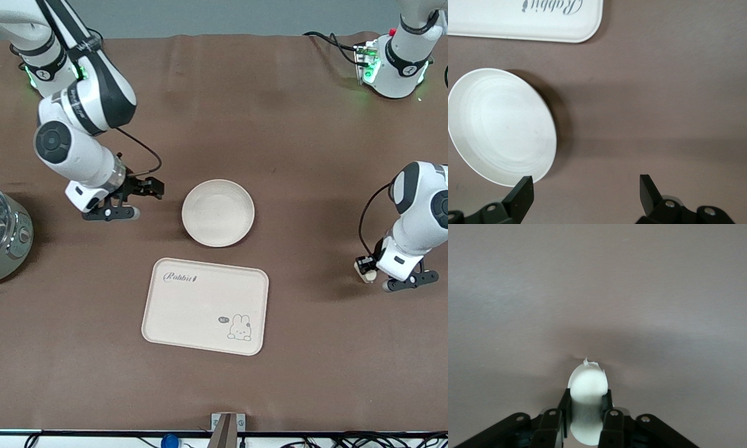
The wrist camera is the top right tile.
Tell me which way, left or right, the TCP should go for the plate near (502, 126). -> left
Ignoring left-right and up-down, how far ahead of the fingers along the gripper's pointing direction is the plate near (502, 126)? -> 14.5 centimeters
